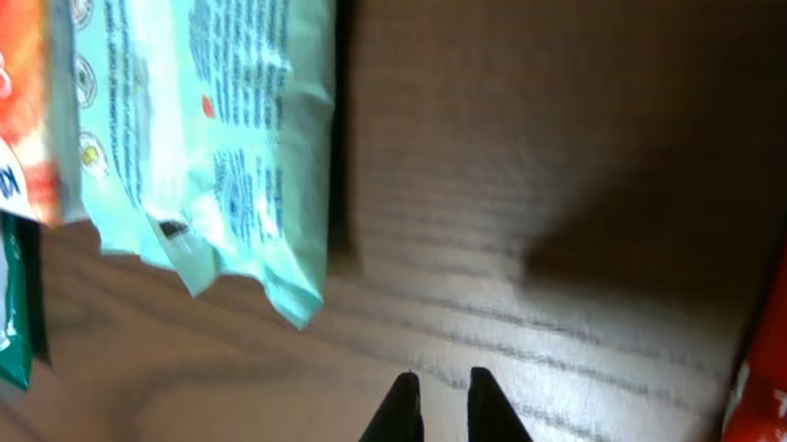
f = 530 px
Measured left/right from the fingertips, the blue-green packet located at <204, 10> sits 5.1 cm to the left.
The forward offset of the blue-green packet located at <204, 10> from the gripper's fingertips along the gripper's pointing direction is 5.2 cm.
